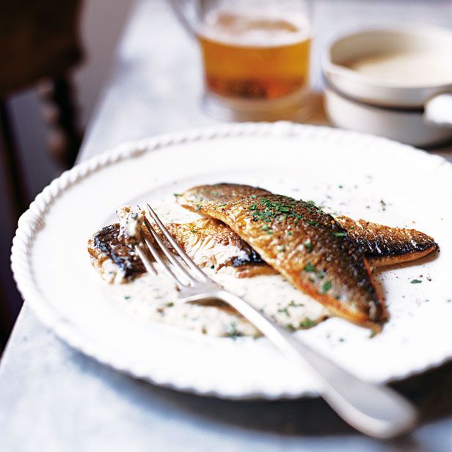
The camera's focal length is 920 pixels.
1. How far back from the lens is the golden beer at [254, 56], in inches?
Maybe 25.6 inches.
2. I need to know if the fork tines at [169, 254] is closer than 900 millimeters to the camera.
yes
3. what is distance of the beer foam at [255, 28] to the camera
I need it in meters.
Somewhere near 0.662 meters.
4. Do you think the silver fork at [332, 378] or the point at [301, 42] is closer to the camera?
The silver fork at [332, 378] is in front.
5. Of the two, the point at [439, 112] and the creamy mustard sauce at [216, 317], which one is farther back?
The more distant is the point at [439, 112].
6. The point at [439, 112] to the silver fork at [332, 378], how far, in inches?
Around 10.2 inches.
